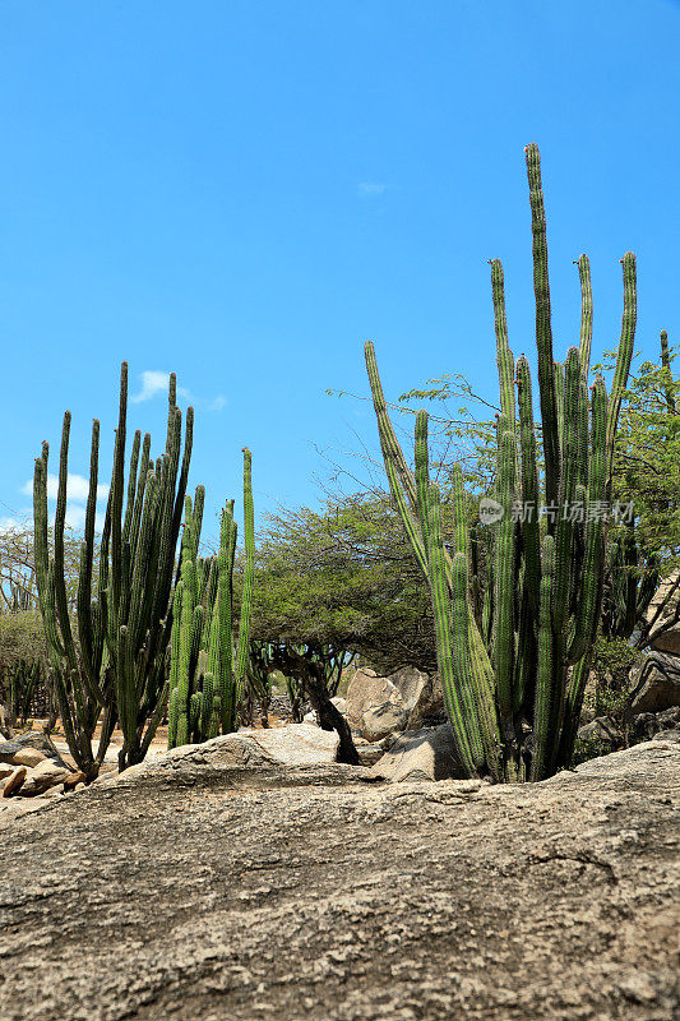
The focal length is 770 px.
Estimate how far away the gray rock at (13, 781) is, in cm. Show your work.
Edges: (26, 769), (2, 793)
True size: about 33.2 cm
Size in the image = sqrt((26 - 2)^2 + (793 - 769)^2) = 34 px
Distance from the camera = focal length * true size / size in the image = 770 * 33.2 / 34 = 751.9 cm
